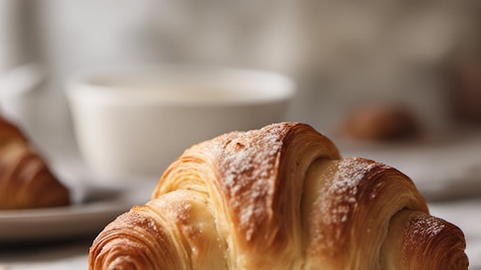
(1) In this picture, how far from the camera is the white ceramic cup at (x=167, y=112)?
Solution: 24.0in
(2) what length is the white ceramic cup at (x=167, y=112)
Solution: 4.3in
